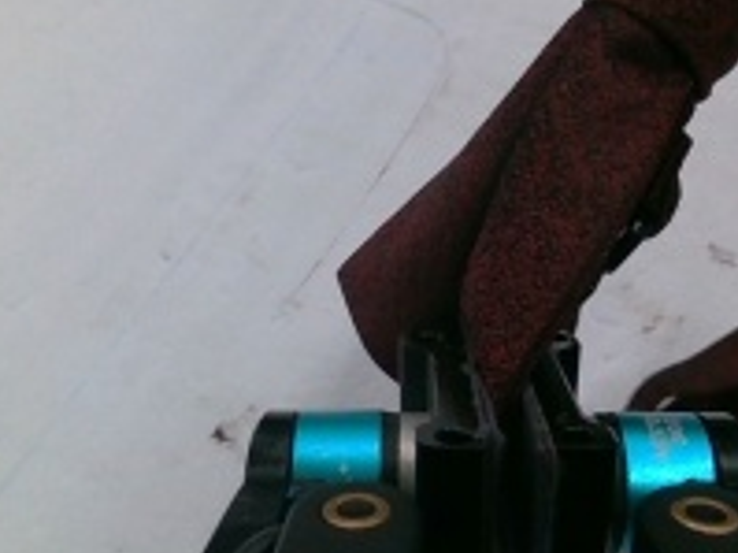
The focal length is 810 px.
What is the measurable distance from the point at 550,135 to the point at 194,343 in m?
0.146

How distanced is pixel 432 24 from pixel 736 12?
0.695 feet

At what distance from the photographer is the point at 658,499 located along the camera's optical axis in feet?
0.233

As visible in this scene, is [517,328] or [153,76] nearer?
[517,328]

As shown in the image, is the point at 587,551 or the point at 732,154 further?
the point at 732,154

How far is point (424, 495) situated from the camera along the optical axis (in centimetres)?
7.7

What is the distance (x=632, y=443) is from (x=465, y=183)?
0.034 m

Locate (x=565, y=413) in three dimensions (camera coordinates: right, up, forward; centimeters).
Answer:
(2.0, -1.4, 8.2)

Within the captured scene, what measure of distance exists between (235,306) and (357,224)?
0.043 meters

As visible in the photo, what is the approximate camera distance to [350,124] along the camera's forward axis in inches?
10.17

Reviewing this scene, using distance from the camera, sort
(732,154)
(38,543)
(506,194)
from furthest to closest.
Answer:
1. (732,154)
2. (38,543)
3. (506,194)

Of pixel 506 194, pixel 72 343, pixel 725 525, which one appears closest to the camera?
pixel 725 525

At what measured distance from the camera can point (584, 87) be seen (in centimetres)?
8.5

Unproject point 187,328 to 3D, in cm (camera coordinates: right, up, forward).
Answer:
(-4.8, -1.4, 21.6)

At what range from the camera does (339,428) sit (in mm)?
87

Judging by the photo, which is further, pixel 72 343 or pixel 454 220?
pixel 72 343

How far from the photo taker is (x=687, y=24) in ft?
0.271

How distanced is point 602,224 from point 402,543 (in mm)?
40

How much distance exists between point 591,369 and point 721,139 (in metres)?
0.097

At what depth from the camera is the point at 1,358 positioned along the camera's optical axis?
0.212 meters

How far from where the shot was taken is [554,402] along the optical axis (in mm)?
85

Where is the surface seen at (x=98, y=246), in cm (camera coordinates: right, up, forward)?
(-7.6, 0.8, 23.2)

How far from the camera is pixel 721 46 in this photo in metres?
0.083
